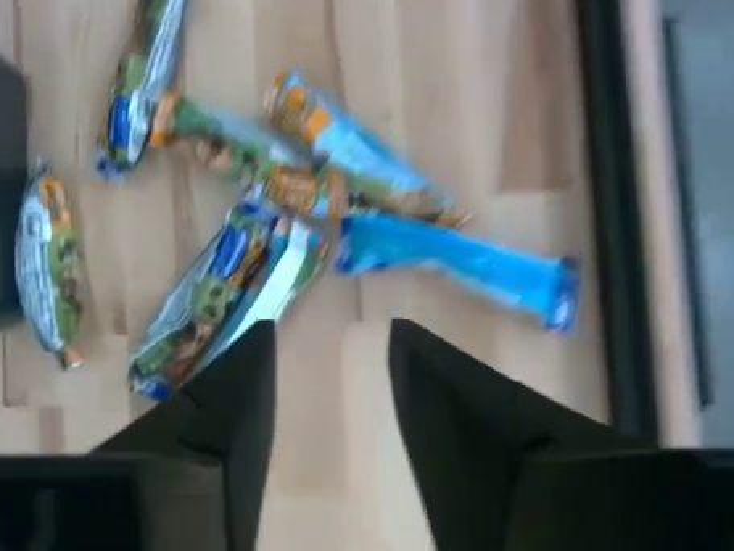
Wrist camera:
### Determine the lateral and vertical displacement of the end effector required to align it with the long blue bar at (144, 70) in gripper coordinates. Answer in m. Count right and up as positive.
-0.100, 0.050

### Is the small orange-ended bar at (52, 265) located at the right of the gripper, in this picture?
No

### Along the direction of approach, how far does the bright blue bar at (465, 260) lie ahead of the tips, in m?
0.155

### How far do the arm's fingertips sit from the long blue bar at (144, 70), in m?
0.260

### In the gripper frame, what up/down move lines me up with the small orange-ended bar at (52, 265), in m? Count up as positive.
-0.060

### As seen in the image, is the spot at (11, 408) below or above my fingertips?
Below

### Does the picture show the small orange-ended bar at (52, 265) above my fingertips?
Yes

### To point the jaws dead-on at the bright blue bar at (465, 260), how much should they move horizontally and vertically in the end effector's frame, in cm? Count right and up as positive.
7.8, -4.0

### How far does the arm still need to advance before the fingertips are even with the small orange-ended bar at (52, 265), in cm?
19.8

